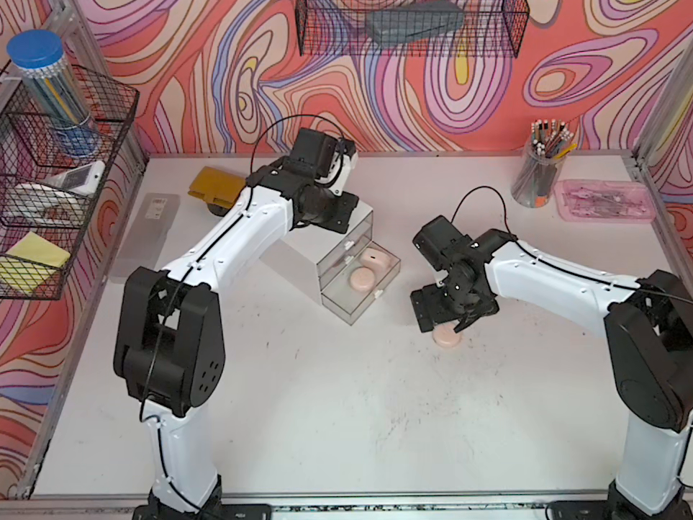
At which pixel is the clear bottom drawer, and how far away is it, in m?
(351, 279), 0.997 m
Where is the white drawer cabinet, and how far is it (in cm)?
(309, 251), 88.2 cm
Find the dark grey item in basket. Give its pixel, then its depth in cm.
(411, 19), 90.0 cm
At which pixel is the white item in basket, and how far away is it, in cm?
(83, 179), 74.4 cm
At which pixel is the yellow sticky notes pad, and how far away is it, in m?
(34, 262), 0.641 m
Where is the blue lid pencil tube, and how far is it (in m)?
(39, 56), 0.709 m
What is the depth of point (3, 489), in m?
0.806
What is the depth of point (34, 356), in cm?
88.5
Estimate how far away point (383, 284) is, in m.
0.979
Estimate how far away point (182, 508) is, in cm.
62.3
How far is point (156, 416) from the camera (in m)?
0.538
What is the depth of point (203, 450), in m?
0.609
